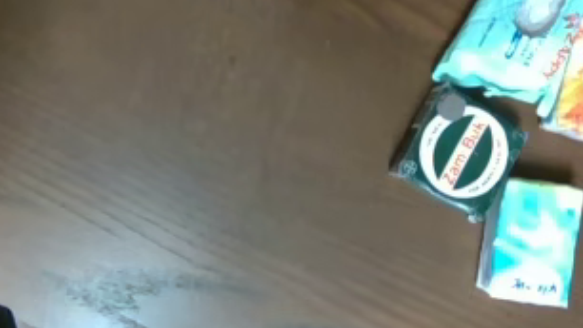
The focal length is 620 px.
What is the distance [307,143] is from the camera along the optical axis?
0.392 meters

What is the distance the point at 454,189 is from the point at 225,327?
0.541ft

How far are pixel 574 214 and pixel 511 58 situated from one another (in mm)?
104

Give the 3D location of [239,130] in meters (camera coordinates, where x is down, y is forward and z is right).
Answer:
(-0.021, 0.388, -0.032)

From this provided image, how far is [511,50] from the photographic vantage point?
0.366 m

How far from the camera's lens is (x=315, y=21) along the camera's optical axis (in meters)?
0.388

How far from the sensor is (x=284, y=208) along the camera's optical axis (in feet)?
1.288

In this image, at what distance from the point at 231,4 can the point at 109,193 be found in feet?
0.454

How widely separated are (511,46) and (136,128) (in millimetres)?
234

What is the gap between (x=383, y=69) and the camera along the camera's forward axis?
39.3 cm

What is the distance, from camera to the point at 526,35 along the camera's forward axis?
36.3 centimetres

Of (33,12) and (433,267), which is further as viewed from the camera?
(433,267)

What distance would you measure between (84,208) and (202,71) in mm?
110

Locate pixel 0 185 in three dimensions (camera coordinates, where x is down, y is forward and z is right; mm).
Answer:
(13, 379, -175)

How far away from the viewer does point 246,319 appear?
395 millimetres

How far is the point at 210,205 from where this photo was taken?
389 mm

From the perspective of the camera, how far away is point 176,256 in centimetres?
38.9

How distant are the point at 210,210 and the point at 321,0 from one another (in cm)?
14.9

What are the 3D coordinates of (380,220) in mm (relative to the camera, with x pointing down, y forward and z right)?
(35, 398, 57)
